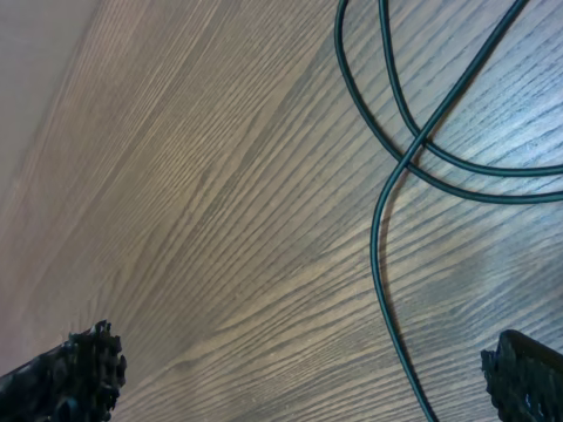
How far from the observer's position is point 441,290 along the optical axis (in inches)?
8.63

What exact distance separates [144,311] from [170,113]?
0.203m

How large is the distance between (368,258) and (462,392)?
9.6cm

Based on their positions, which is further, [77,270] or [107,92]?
[77,270]

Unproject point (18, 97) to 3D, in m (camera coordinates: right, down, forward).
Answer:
(-0.326, -0.141, 0.496)

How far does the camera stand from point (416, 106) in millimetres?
221

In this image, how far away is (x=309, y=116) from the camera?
0.268 meters

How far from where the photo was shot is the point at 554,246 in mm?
183

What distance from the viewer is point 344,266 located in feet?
0.848

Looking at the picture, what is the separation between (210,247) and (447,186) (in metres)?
0.207

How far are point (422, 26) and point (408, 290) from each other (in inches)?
6.26

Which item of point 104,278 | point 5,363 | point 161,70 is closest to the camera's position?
point 161,70

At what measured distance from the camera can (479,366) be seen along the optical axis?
20.9cm

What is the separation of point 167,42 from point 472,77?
274 mm

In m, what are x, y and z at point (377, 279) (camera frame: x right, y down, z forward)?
(0.062, 0.044, 0.242)

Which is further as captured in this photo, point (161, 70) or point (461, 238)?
point (161, 70)

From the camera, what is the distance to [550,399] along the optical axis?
0.070 m

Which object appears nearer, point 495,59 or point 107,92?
point 495,59

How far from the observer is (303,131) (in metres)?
0.272

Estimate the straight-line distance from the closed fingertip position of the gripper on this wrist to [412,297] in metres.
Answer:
0.156

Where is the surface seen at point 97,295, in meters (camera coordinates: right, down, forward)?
(-0.213, 0.100, 0.461)

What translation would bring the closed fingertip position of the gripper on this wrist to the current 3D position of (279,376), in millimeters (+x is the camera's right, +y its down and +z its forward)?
(-8, 96, 205)

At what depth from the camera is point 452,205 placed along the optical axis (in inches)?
8.37

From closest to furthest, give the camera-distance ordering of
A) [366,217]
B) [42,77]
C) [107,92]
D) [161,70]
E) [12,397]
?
[12,397] < [366,217] < [161,70] < [107,92] < [42,77]

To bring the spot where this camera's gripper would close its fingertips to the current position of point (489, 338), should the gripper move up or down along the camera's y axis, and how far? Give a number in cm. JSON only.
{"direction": "down", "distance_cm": 3.7}

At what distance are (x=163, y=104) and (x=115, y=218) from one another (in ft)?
0.469

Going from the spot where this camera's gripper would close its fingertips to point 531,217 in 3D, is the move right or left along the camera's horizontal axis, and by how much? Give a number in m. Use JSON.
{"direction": "right", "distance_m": 0.124}
